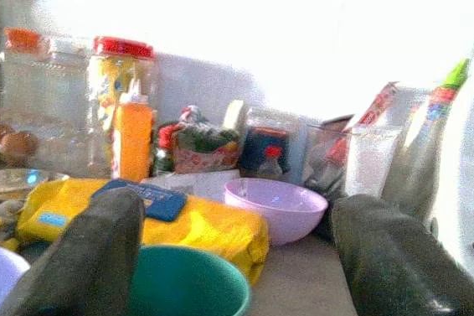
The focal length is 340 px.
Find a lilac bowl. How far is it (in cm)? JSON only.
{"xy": [301, 211], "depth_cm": 40.0}
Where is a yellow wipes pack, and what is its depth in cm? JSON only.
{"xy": [227, 230], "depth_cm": 31.7}
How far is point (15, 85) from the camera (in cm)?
73.1
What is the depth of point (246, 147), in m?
0.55
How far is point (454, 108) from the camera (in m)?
0.36
